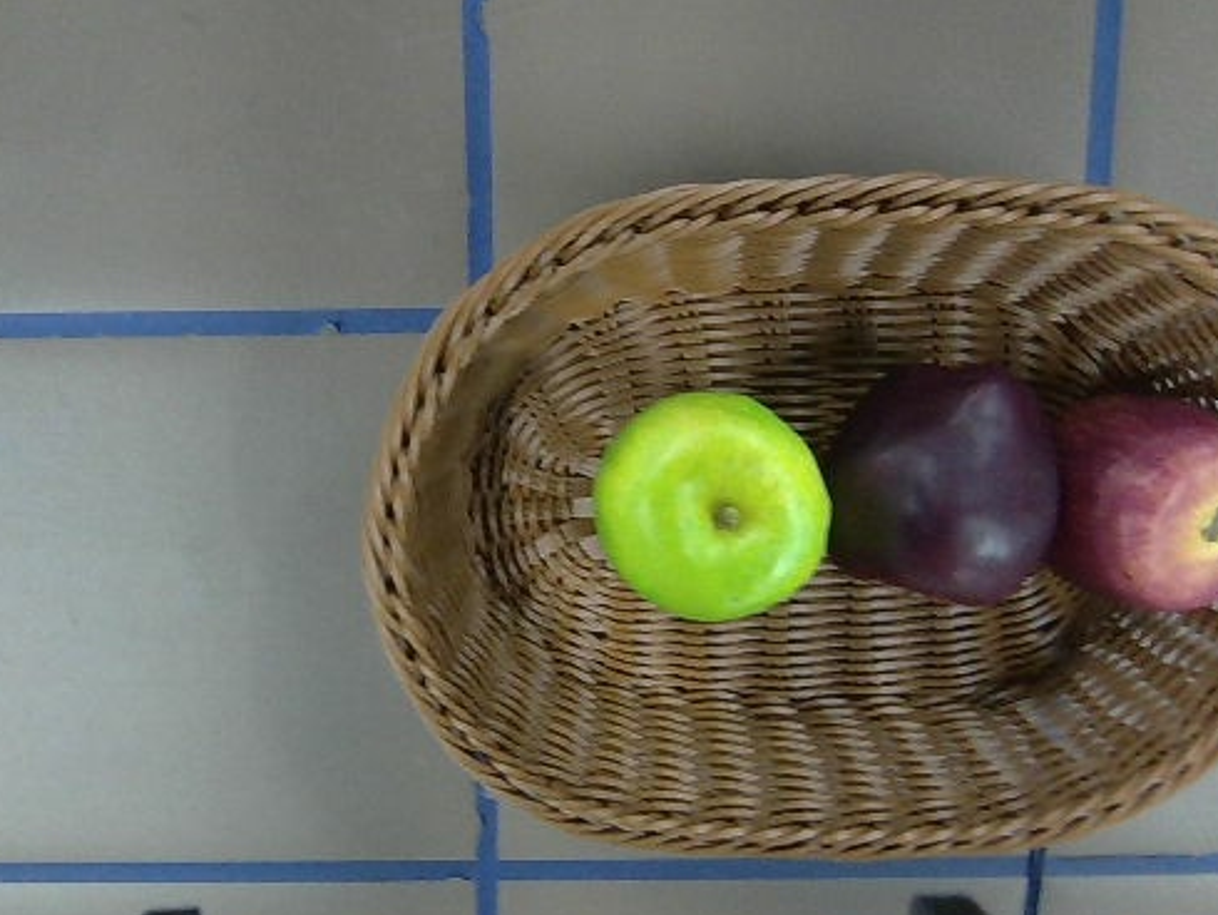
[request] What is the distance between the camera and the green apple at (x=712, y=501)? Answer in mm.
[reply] 386 mm
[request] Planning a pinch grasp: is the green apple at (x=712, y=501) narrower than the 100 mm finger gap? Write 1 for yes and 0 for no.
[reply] 1
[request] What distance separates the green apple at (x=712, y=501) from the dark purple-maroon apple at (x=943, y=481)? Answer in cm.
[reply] 7.7 cm
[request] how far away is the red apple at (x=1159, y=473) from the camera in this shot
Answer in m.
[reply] 0.383 m
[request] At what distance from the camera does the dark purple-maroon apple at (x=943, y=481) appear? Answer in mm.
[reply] 386 mm
